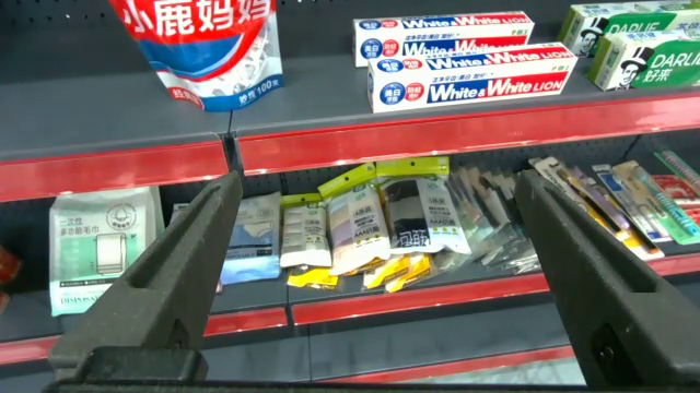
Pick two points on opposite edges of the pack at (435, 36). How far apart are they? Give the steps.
True span: about 20.6 cm
Opposite edges: (353, 43), (532, 30)
Apparent span = sqrt((532 - 353)^2 + (43 - 30)^2) = 179 px
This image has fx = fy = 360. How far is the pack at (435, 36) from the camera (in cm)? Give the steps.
Distance from the camera = focal length * true span / apparent span = 360 * 20.6 / 179 = 41.4 cm
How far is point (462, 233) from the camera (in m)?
0.64
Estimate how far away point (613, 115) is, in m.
0.39
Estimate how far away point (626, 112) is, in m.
0.39
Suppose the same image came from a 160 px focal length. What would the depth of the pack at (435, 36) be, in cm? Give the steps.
Distance from the camera = focal length * true span / apparent span = 160 * 20.6 / 179 = 18.4 cm
